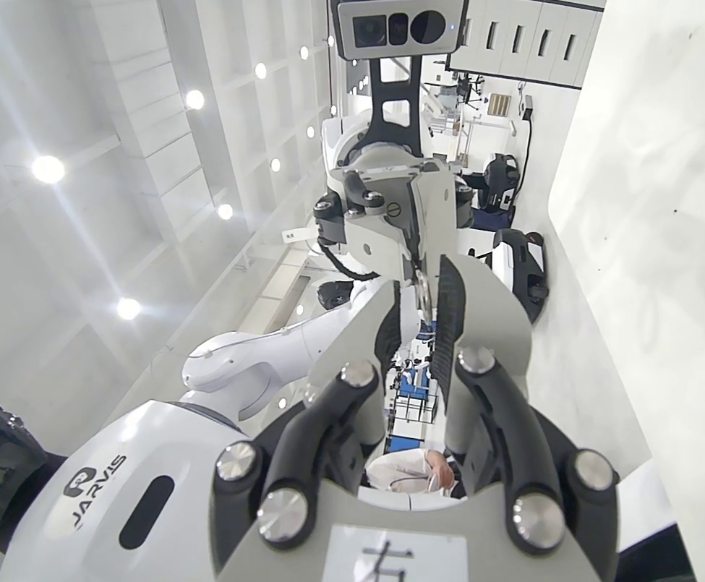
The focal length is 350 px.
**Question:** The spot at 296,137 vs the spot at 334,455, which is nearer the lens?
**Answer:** The spot at 334,455 is nearer the lens.

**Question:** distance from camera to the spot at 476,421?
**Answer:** Close to 3.1 inches.

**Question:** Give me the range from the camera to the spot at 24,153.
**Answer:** Around 101.7 inches.

